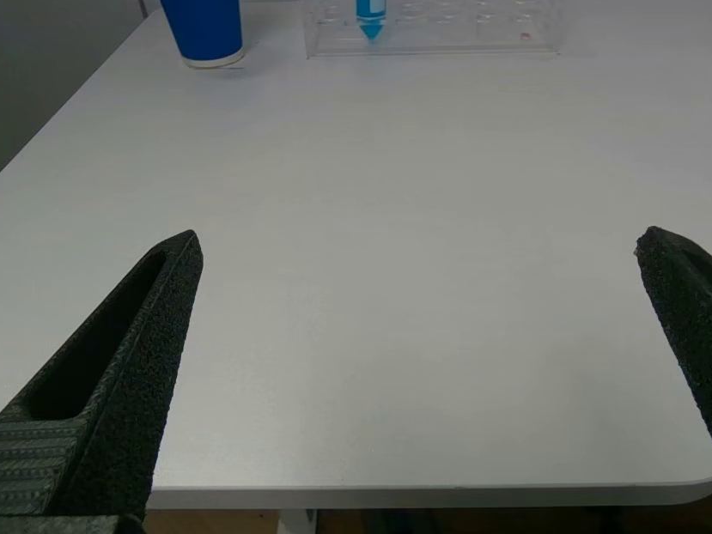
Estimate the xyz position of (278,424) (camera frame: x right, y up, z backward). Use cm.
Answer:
(-3.3, -6.7, -23.8)

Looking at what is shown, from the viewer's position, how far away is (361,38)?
535 mm

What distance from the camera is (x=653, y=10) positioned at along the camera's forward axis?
573 mm

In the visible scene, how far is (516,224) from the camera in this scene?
1.066 feet

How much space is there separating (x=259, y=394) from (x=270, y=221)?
0.125m

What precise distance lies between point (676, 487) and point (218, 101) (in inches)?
16.39

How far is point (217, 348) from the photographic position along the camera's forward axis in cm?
27.1

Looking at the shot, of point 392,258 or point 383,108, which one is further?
point 383,108

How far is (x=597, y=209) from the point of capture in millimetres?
331

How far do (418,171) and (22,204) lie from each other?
0.854ft

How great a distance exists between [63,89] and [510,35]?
2.146 feet

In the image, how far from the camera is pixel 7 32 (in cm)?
76.7

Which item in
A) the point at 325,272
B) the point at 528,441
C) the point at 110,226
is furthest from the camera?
the point at 110,226

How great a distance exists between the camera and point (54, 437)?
7.3cm

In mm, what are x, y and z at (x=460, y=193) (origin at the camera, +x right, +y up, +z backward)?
(67, 47, -352)

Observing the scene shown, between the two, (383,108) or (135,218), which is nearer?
(135,218)

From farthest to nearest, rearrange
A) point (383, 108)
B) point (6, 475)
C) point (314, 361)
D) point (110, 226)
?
point (383, 108) > point (110, 226) > point (314, 361) > point (6, 475)

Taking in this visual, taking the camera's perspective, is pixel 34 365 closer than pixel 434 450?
No

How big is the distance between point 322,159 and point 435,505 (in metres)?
0.248

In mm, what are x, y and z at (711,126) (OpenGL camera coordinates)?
(265, 104, -395)

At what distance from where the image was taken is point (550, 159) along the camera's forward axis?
37.5 centimetres

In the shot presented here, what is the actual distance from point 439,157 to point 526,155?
0.200ft

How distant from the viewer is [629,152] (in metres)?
0.376
